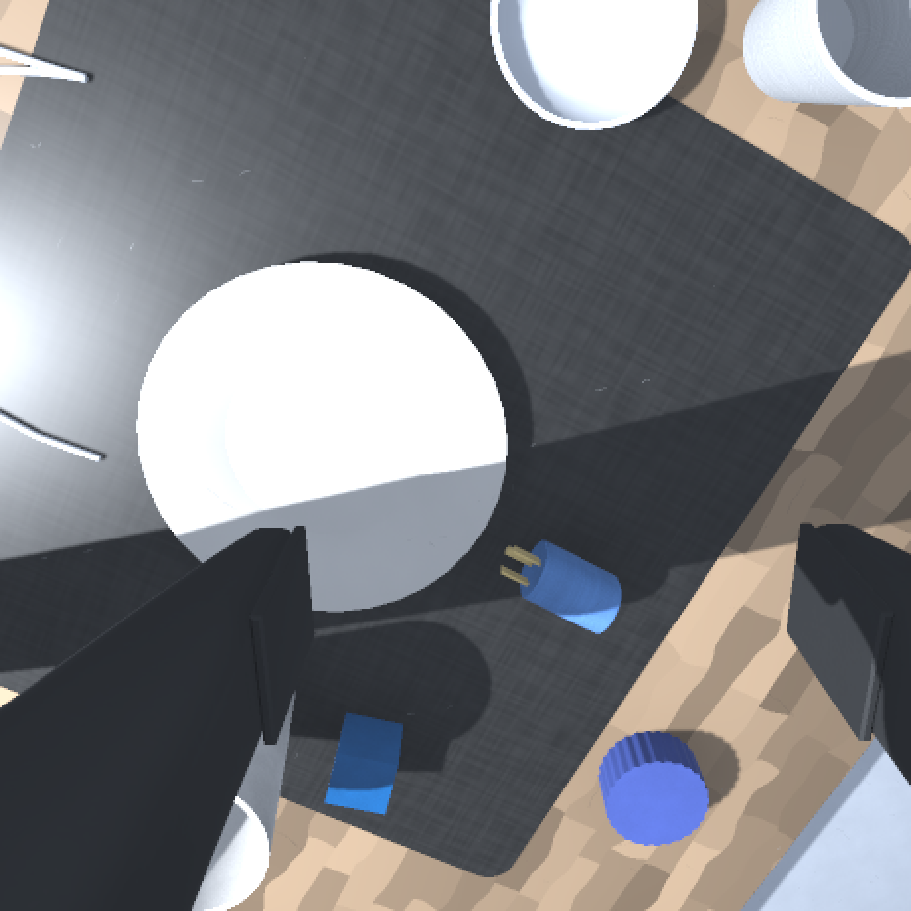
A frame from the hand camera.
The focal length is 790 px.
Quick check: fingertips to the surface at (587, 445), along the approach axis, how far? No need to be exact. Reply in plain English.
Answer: Projected onto the approach axis, the distance from the fingertips to the surface at (587, 445) comes to 281 mm.
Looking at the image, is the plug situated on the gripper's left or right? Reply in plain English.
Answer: The plug is positioned to the gripper's right.
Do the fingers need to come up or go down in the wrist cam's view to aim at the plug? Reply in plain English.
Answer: In the wrist camera image, pointing straight at the plug requires the gripper to move down.
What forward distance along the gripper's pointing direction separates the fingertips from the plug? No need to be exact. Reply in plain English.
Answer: Along the gripper's pointing direction, the plug lies ahead of the fingertips by 244 mm.
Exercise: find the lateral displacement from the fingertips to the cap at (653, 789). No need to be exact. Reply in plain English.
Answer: The TCP must translate sideways to align with the cap at (653, 789), by 87 mm right.
